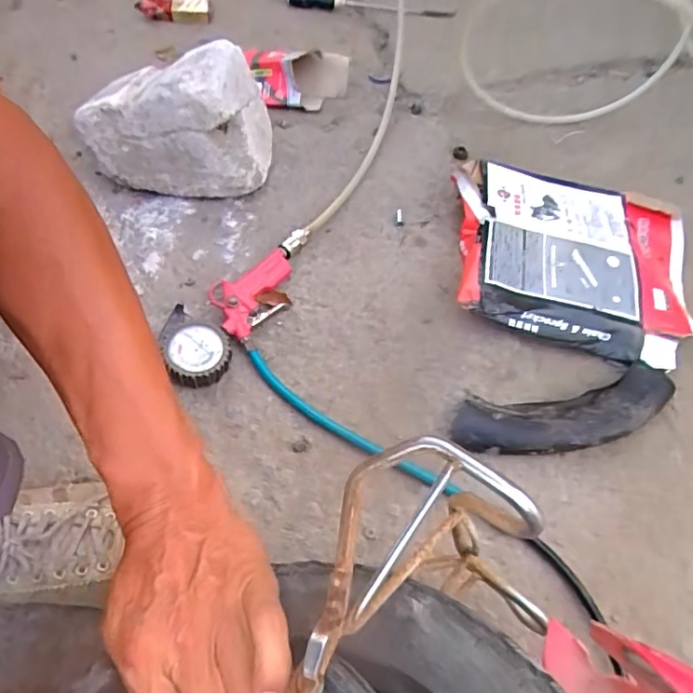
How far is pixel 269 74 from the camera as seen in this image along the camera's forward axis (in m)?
0.834

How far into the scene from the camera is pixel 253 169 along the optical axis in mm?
715

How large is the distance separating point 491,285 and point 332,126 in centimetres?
37.6

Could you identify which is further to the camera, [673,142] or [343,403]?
[673,142]

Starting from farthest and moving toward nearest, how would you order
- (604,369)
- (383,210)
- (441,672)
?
(383,210) > (604,369) > (441,672)

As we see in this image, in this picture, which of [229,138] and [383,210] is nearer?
[229,138]

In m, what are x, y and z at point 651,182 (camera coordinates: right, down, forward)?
(0.432, -0.233, 0.787)

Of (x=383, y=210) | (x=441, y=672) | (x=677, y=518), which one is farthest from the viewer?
(x=383, y=210)

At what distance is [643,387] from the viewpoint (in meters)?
0.607

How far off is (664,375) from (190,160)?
24.21 inches

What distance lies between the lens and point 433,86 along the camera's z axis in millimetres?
894

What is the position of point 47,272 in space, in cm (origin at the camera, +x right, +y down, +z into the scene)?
(-17.0, -4.2, 31.7)

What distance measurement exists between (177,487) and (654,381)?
1.711ft

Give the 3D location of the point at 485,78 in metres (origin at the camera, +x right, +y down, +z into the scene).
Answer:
(0.220, -0.423, 0.877)

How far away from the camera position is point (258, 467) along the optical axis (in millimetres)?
565

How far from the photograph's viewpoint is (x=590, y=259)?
69.2 centimetres

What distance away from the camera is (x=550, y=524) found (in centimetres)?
54.7

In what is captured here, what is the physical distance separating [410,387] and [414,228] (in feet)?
0.767

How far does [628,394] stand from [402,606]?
1.355 feet

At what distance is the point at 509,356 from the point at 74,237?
1.571 ft

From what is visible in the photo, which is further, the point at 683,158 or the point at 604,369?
the point at 683,158

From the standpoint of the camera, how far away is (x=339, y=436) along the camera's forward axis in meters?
0.588

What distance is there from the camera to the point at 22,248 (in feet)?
1.021
